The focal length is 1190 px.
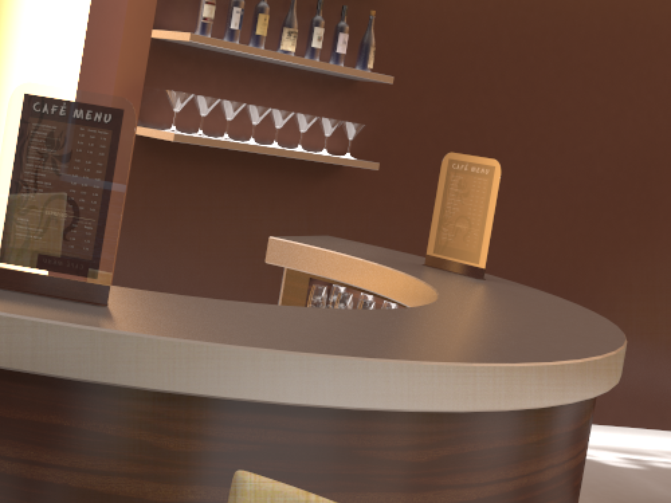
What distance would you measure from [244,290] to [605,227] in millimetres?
2346

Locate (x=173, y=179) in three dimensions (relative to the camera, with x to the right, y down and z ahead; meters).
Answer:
(-0.72, -0.32, 5.26)

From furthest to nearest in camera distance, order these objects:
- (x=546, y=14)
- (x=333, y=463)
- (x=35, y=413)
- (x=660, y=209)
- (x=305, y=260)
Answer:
1. (x=660, y=209)
2. (x=546, y=14)
3. (x=305, y=260)
4. (x=333, y=463)
5. (x=35, y=413)

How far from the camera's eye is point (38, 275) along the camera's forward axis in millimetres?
2342

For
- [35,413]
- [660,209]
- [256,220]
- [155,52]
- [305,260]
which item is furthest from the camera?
[660,209]

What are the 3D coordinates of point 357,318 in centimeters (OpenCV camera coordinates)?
(5, 15, 276)

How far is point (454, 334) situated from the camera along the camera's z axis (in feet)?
9.11

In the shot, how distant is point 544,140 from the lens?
21.8ft

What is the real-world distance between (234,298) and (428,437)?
3.26m

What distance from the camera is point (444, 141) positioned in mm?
6306

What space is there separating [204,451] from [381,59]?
4.00 metres

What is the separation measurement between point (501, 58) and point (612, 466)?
226 cm

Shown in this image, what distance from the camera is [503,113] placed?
21.3ft

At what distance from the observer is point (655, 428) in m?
7.27

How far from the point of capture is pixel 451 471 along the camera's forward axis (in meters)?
2.53

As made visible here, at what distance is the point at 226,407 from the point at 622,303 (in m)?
5.15

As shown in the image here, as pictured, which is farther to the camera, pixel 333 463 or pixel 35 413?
pixel 333 463

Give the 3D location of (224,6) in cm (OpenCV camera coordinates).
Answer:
(-50, -111, 528)

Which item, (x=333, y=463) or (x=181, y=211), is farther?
(x=181, y=211)

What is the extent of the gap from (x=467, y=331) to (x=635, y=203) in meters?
4.39

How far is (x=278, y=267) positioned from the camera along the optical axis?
5.80m

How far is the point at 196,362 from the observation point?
2.16 metres

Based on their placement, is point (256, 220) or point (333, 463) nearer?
point (333, 463)
